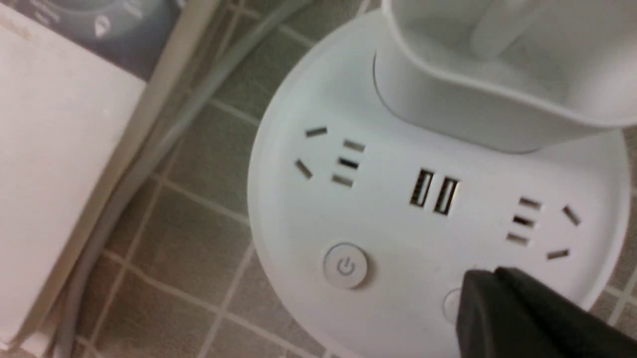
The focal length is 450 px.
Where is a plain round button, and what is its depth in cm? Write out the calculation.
Location: (346, 260)
Edges: (345, 243), (345, 288)
Size in pixels = 288 - 243 = 45 px
Actual size: about 1.6 cm
Depth = focal length * actual size / size in pixels = 450 * 1.6 / 45 = 16.0 cm
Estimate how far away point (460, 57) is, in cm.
16.0
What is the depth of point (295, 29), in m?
0.187
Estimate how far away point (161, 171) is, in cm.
19.2
